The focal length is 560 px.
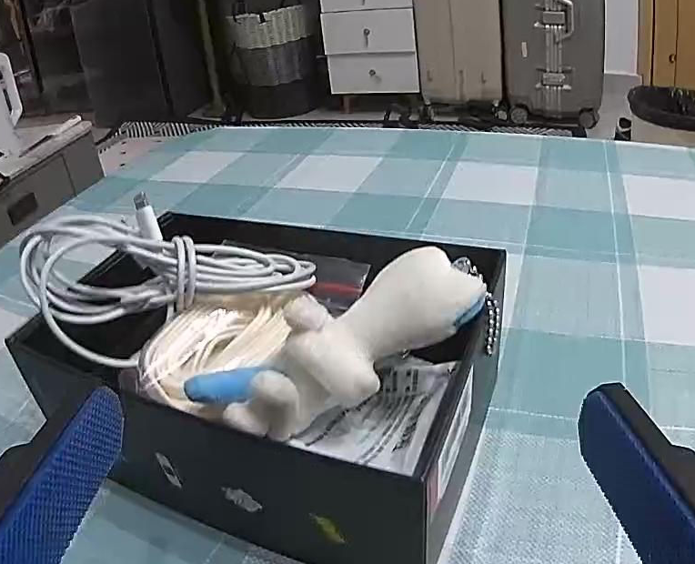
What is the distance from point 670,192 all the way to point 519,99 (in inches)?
59.94

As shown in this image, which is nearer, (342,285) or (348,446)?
(348,446)

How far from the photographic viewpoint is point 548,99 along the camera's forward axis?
172.4 centimetres

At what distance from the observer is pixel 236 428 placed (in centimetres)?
15.8

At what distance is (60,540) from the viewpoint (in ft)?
0.253

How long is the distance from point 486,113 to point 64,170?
1396mm

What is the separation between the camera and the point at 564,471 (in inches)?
8.34

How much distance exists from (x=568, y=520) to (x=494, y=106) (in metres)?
1.845

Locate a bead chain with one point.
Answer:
(492, 322)

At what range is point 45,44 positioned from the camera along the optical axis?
240.0 centimetres

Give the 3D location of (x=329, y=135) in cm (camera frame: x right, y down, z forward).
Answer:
(-1.9, -15.6, 58.5)

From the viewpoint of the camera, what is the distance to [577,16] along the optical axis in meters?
1.537

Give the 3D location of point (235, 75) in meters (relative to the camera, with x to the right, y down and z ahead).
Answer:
(-0.472, -0.855, 2.184)

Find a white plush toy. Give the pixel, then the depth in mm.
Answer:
[371,322], 179 mm

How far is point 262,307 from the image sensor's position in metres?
0.219

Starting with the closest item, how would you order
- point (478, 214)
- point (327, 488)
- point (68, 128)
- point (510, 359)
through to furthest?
point (327, 488) < point (510, 359) < point (478, 214) < point (68, 128)

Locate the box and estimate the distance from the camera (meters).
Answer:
(287, 496), 0.163 meters

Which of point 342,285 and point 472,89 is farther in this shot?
point 472,89

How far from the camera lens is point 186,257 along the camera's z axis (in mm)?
219

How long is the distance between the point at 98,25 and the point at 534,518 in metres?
2.576
